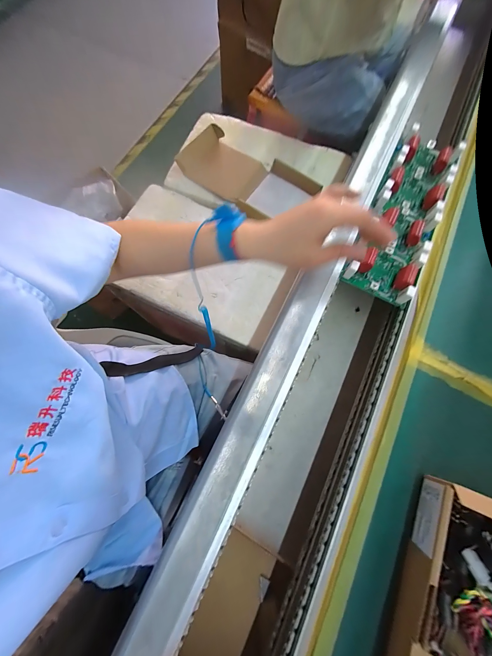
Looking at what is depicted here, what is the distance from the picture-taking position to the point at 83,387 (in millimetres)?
206

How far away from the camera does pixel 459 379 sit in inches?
11.45

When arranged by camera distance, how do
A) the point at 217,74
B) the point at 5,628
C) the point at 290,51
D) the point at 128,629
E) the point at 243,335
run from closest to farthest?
the point at 5,628
the point at 128,629
the point at 243,335
the point at 290,51
the point at 217,74

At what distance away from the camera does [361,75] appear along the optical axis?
25.92 inches

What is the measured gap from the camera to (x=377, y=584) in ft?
0.785

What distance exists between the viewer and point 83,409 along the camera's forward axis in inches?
8.22

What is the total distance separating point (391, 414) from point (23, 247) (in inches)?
14.81

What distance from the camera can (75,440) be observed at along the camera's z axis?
20.8 cm

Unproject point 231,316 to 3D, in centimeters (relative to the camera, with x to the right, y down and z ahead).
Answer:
(-3.3, -2.6, 54.9)

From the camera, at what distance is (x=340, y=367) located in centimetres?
40.7

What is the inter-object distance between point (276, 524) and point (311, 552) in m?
0.083

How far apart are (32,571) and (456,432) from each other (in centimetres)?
40.9

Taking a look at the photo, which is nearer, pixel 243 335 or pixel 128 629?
pixel 128 629

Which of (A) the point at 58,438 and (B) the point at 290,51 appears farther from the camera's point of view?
(B) the point at 290,51

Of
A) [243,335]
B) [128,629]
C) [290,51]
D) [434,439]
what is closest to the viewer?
[128,629]

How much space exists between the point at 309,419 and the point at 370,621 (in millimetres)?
199

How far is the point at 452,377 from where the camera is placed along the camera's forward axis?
29.1cm

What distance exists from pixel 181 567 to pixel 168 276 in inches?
19.44

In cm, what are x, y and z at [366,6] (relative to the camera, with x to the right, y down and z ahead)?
(27.6, -73.7, 56.3)

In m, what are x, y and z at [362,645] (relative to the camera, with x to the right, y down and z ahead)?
(0.107, 0.290, 0.225)

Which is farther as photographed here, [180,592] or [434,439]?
[434,439]

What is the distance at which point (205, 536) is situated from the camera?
0.780 feet
